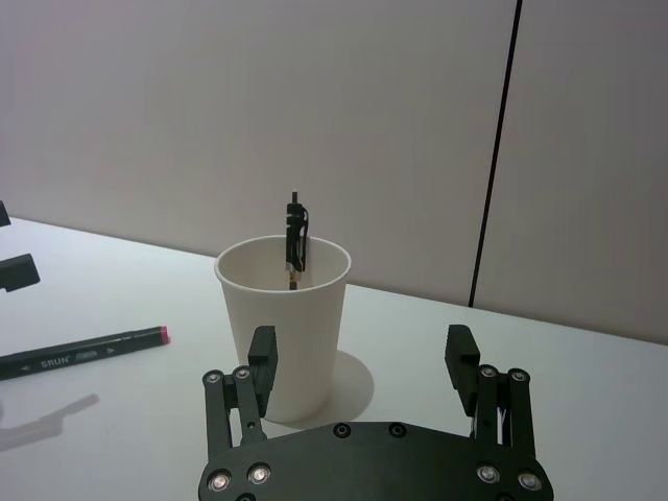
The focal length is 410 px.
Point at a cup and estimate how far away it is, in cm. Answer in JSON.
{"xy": [283, 325], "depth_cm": 24.2}
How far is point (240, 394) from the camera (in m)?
0.144
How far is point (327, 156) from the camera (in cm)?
43.4
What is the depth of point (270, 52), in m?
0.412
